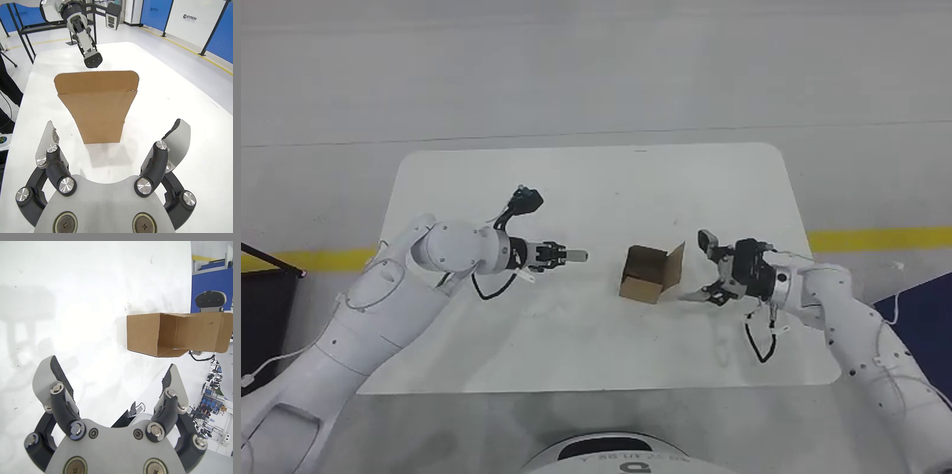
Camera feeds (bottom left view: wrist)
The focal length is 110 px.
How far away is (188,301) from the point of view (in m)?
0.445

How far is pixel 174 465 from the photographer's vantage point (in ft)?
0.143

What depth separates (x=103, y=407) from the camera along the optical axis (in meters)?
0.261

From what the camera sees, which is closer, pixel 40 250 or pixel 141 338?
pixel 40 250

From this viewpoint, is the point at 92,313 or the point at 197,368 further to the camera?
the point at 197,368

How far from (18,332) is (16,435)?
16.0cm

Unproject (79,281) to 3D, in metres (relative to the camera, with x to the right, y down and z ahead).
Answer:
(-0.057, -0.118, 0.161)

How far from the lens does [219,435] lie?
4.832 metres

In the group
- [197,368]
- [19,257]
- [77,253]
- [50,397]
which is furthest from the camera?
[197,368]

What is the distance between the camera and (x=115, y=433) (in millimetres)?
55

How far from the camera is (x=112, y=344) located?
0.765ft

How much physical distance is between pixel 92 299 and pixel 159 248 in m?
0.252

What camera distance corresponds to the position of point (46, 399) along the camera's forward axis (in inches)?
2.89

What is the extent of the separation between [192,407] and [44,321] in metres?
6.906

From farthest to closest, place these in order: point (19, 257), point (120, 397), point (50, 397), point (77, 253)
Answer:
point (120, 397), point (77, 253), point (19, 257), point (50, 397)

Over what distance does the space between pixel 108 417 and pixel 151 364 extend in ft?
0.710

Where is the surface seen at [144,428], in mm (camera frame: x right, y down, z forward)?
(15, 39, 56)

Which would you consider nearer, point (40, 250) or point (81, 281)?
point (40, 250)

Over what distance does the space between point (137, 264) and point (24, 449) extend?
42.2 centimetres

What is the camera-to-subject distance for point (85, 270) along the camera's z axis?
0.163 m

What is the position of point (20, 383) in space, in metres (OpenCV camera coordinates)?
(-0.136, 0.036, 0.139)

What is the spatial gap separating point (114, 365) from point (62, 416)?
194mm

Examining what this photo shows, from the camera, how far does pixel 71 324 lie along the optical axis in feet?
0.549
